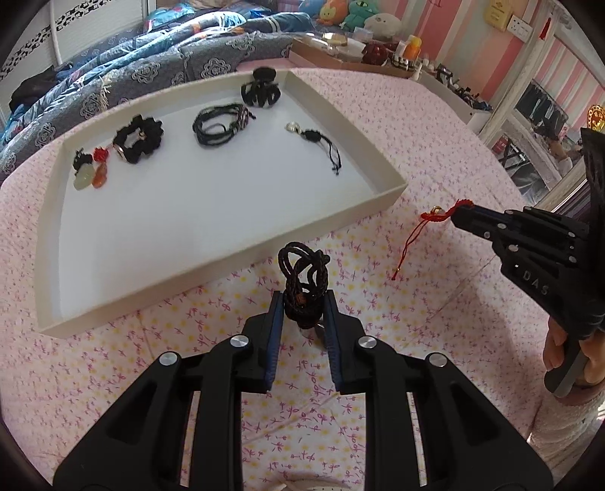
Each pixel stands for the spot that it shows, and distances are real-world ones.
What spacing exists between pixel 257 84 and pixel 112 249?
0.790 feet

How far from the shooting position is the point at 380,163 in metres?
0.203

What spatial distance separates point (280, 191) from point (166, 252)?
0.355 feet

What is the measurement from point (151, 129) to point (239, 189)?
0.129 meters

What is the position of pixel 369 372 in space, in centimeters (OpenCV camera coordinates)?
(2.1, 4.2, 6.4)

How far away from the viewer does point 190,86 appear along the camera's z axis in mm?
218

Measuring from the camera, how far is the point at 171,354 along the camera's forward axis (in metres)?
0.065

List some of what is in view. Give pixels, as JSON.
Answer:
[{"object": "red string", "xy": [416, 234]}, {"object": "rumpled blue quilt", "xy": [151, 56]}, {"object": "dark braided cord necklace", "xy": [302, 275]}, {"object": "white tray", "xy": [382, 189]}]

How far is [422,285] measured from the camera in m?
0.183

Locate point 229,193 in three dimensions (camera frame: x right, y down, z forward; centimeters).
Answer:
(-6.2, -4.0, 19.0)

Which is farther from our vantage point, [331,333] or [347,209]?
[347,209]

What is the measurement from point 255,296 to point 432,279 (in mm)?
154

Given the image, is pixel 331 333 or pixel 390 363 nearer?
pixel 390 363

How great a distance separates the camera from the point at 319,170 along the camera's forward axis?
0.717ft

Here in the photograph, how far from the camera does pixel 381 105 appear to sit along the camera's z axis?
1.056ft

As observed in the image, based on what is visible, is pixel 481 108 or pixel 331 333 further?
pixel 481 108

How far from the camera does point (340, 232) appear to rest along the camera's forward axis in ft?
0.637

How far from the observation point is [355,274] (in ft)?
0.583
